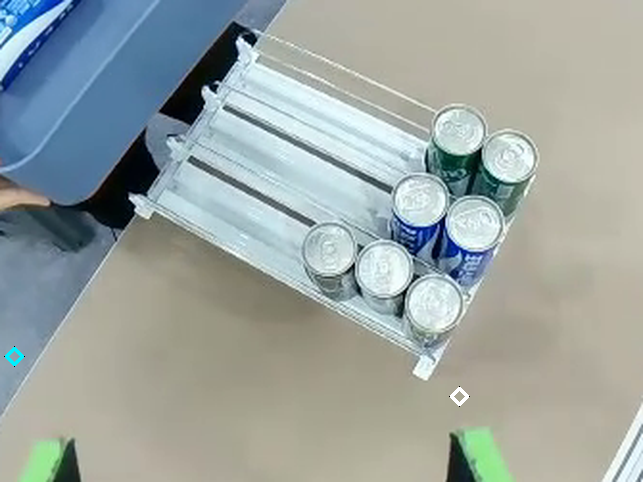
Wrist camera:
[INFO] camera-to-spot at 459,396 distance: 69.3 cm
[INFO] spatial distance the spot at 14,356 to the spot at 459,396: 133.5 cm
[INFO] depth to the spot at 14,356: 164.2 cm
